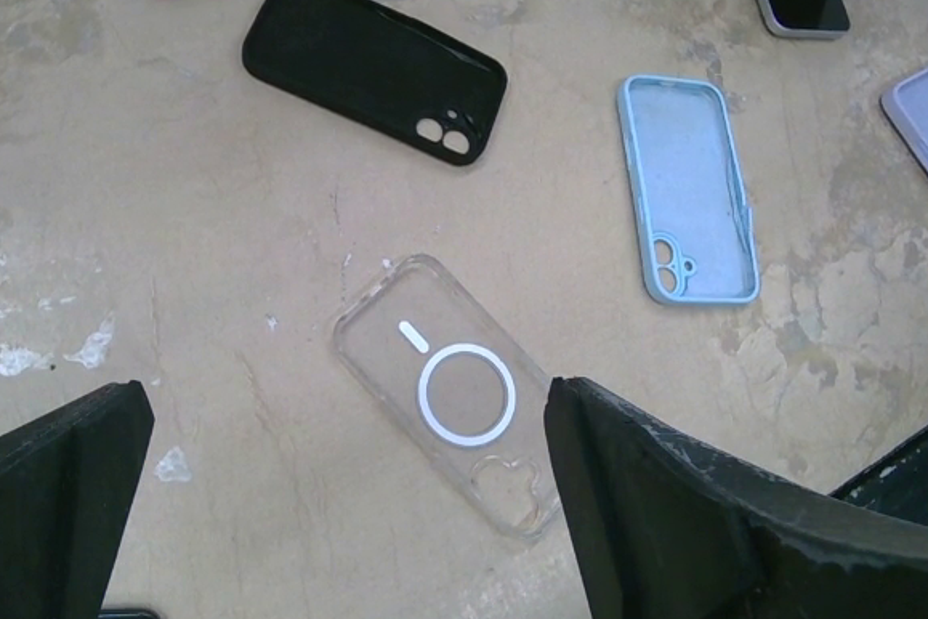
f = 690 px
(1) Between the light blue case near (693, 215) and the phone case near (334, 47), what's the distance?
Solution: 24.5 cm
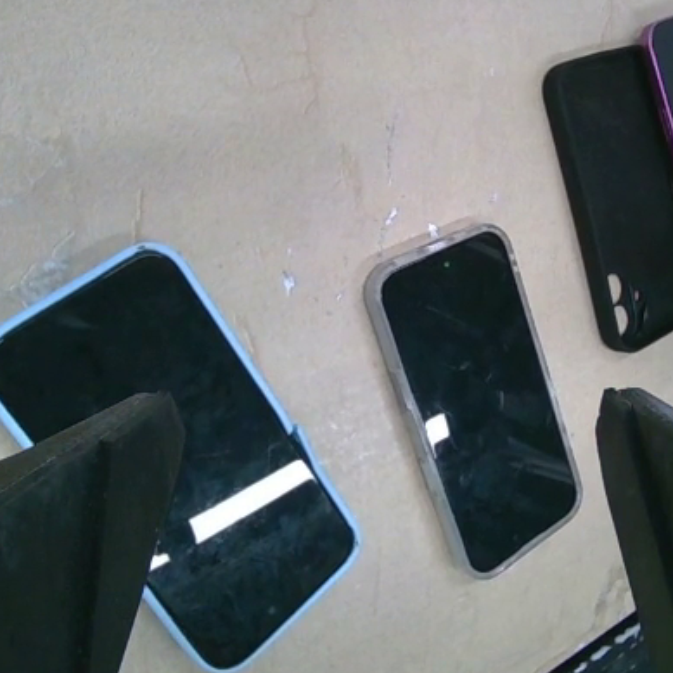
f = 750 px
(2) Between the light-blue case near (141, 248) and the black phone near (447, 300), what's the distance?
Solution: 12.8 cm
